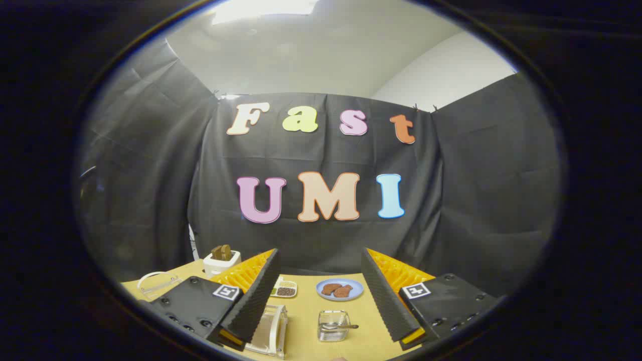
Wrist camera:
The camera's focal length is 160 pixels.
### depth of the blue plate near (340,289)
57 centimeters

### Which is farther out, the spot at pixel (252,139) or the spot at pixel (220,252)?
the spot at pixel (252,139)

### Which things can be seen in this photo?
Gripper fingers, a table, a toaster, a plate of brown food, a small clear dish, a white cable, a dark curtain and coloured letters.

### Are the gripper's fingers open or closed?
Open

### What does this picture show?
A two-fingered gripper reaches over a table with a few kitchen items, in front of a dark curtain decorated with colourful letters.

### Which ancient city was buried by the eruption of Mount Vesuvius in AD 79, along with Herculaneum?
Pompeii

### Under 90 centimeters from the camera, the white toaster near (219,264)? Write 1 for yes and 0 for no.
1

